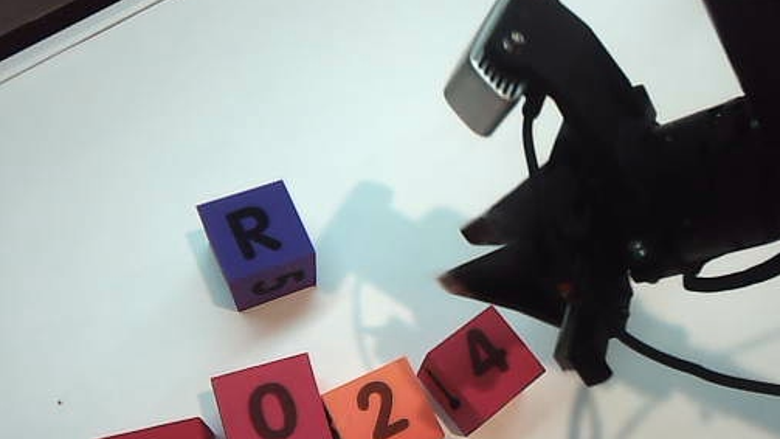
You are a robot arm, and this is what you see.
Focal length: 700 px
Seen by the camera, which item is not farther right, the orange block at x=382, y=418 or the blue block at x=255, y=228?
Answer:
the blue block
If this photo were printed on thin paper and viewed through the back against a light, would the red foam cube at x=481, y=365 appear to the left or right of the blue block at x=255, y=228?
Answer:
left
